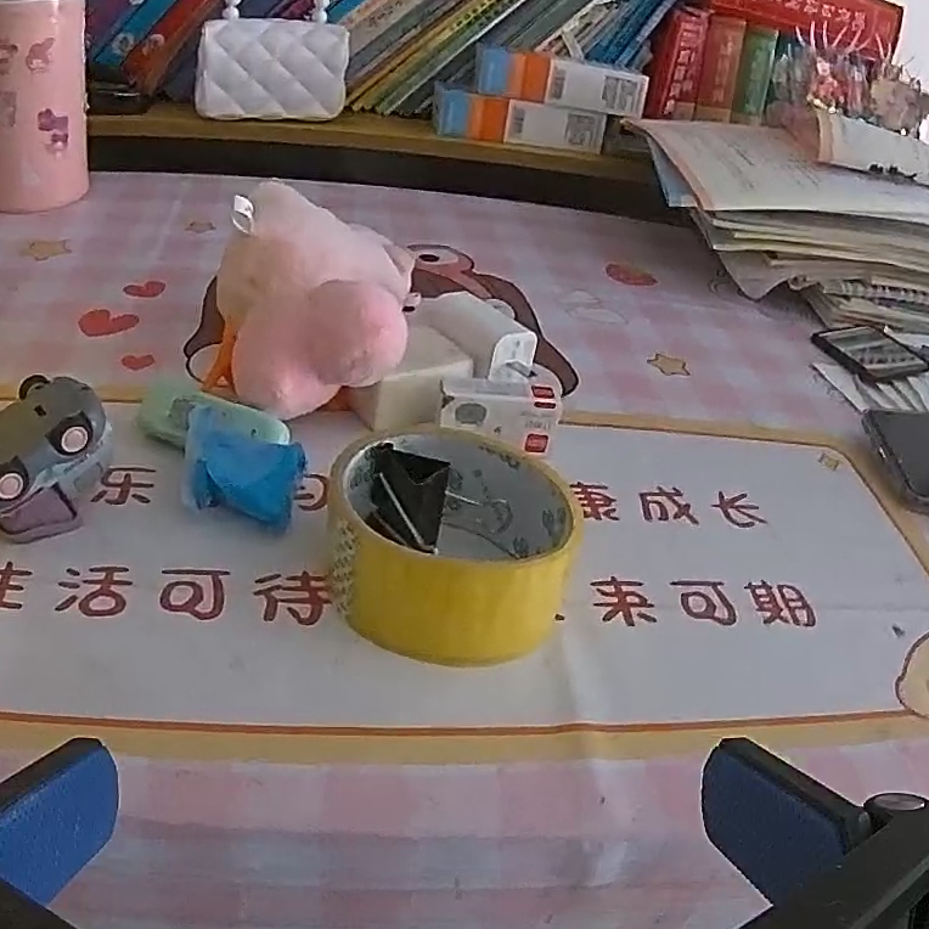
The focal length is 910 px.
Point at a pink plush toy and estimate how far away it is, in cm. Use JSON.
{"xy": [317, 308], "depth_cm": 37.2}
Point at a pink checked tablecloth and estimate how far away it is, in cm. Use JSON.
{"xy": [439, 818], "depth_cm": 25.9}
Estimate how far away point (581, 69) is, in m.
0.683
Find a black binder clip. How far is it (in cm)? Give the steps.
Location: (409, 490)
Opposite edges: (368, 489), (446, 506)
Size in pixels = √((446 - 368)² + (506 - 489)²) = 80 px
Physical size ≈ 2.9 cm
Distance = focal length · physical size / size in pixels = 910 · 2.9 / 80 = 33.0 cm
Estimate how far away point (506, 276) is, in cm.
57.8
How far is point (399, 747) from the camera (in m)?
0.278
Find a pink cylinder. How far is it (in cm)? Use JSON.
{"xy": [28, 101], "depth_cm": 54.6}
